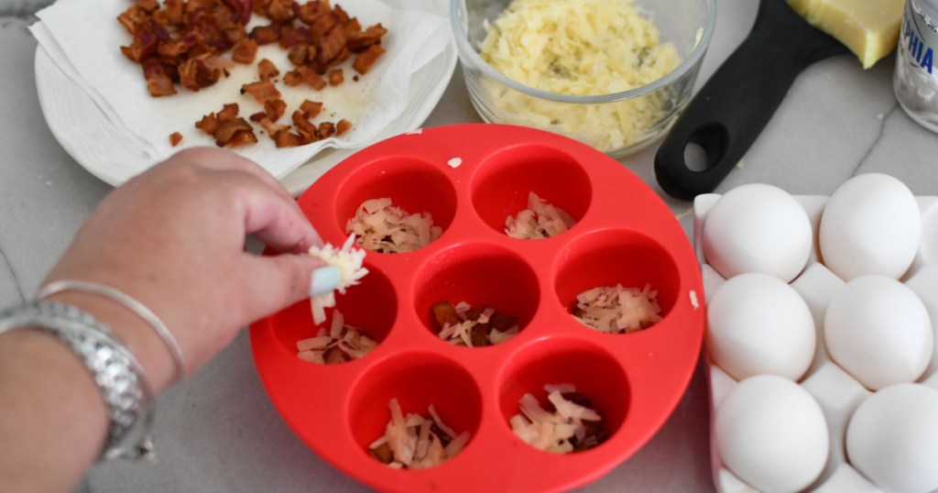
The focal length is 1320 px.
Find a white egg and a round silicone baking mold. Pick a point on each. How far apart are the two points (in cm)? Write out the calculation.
White egg: at (772, 433), depth ≈ 53.4 cm
Round silicone baking mold: at (506, 286), depth ≈ 62.2 cm
Gap across the image ≈ 12.0 cm
Depth gap = 62.2 − 53.4 = 8.8 cm
Distance = √(gap across the image² + depth gap²) = √(12.0² + 8.8²) = 14.9 cm
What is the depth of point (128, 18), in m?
0.768
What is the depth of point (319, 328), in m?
0.606
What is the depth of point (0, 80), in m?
0.779
